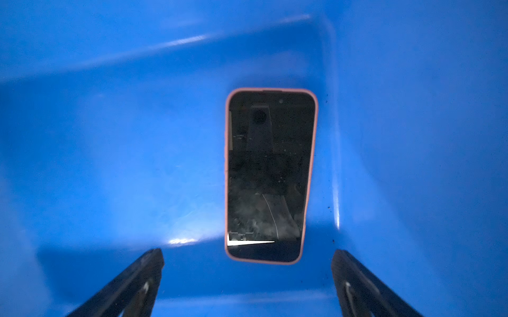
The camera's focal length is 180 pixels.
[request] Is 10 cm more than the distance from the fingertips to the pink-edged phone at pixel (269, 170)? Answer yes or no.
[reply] yes
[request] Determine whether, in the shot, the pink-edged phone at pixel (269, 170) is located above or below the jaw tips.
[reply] above
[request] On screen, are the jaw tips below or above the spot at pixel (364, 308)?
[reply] above
